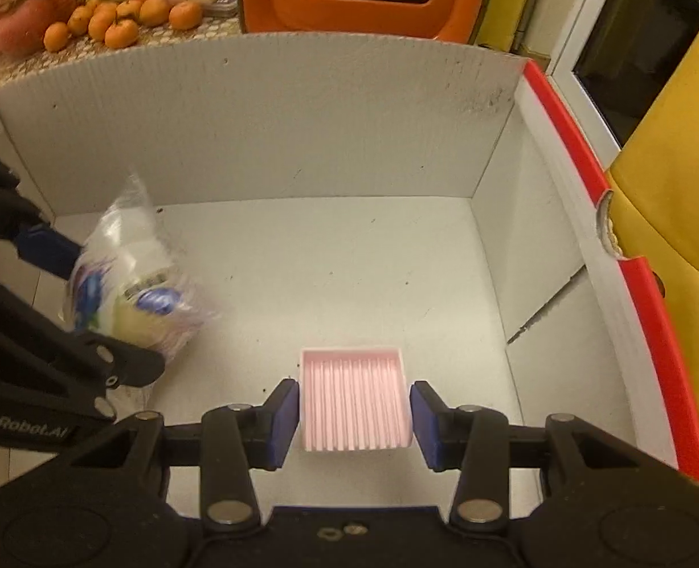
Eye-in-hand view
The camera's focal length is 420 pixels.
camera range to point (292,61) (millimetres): 169
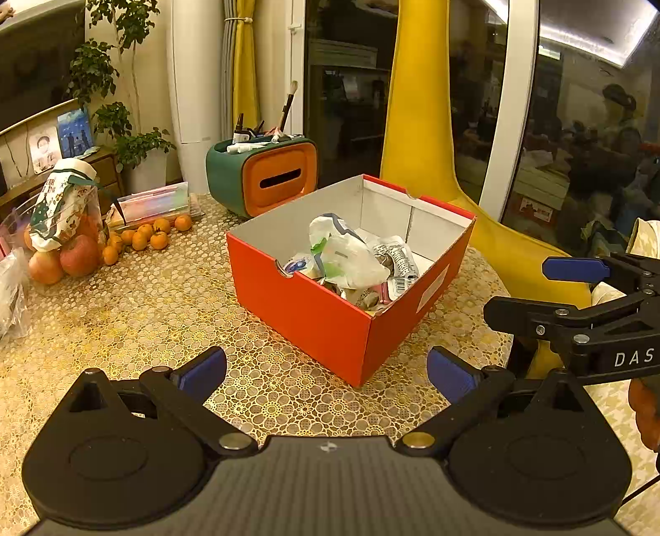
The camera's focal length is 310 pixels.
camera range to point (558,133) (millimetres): 1179
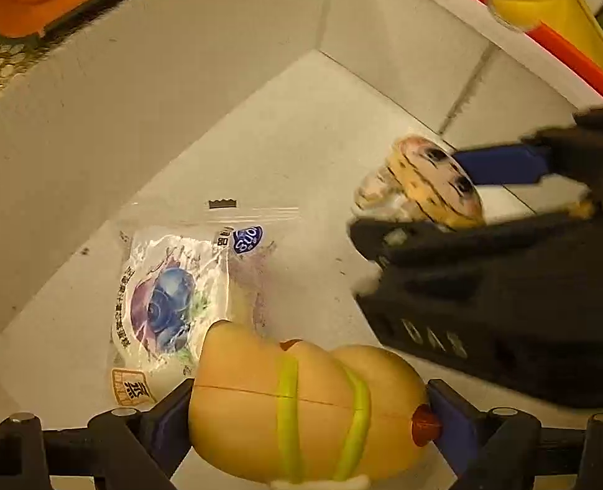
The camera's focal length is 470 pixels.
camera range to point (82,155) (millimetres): 176
